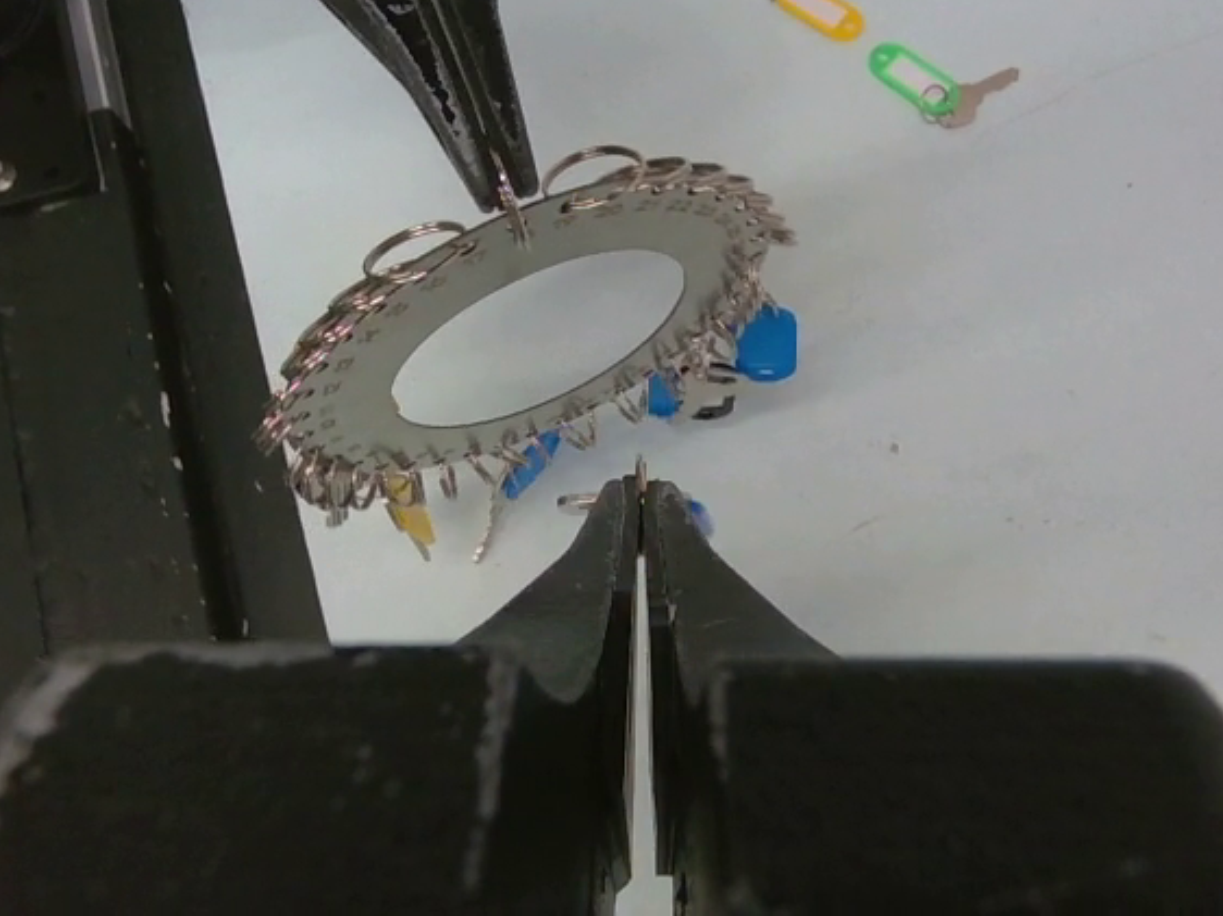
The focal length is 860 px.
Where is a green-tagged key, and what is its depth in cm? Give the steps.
Location: (897, 68)
Edges: (874, 47), (954, 108)
Size in the image = sqrt((954 - 874)^2 + (108 - 47)^2) = 101 px
True size ≈ 5.0 cm
Depth = focal length * true size / size in the image = 860 * 5.0 / 101 = 42.6 cm
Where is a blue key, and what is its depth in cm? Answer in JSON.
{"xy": [767, 360], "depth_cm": 34.4}
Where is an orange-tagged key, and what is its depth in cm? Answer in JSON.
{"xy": [810, 3], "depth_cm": 42.7}
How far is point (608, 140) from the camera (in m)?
0.403
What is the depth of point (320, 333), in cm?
18.9
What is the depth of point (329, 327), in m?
0.188
